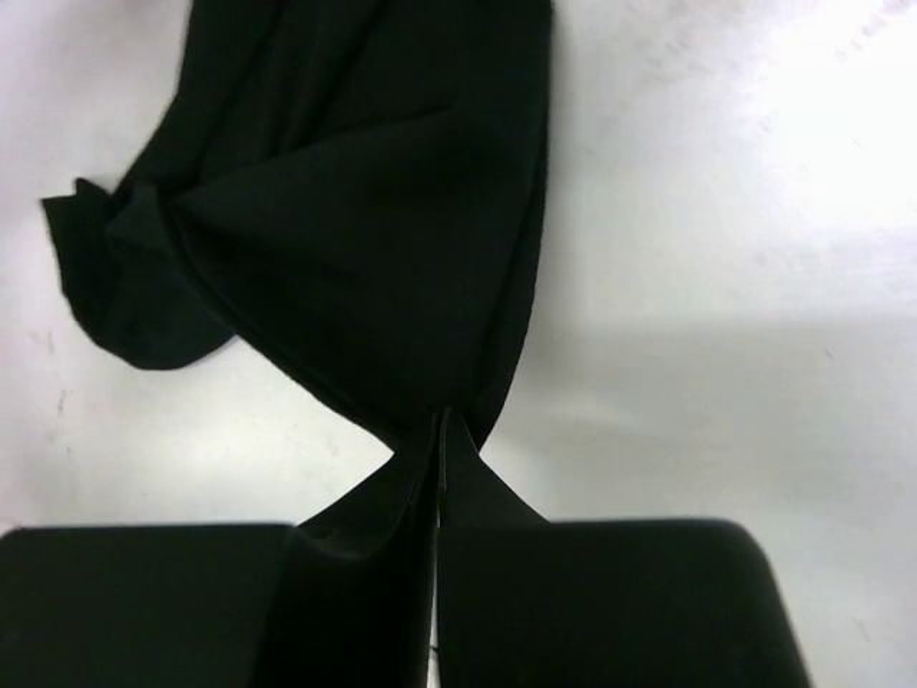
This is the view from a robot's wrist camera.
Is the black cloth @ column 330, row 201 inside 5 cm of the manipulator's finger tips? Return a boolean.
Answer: False
